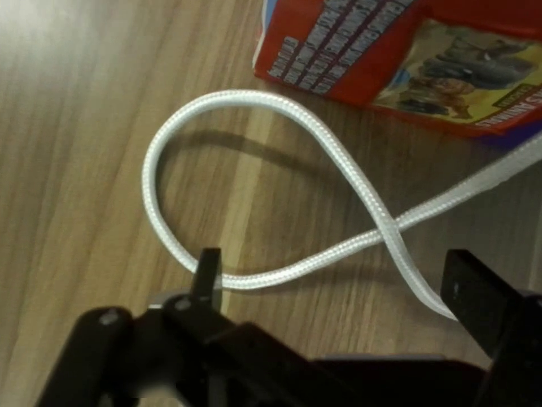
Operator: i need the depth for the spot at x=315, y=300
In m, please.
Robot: 0.198 metres
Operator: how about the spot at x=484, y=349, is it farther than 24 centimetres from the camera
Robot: no
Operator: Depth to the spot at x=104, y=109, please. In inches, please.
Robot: 7.2 inches
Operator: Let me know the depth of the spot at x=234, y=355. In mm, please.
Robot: 87 millimetres
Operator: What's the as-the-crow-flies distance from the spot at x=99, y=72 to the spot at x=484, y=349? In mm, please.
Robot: 187 millimetres
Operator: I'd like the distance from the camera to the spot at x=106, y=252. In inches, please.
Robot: 7.1 inches
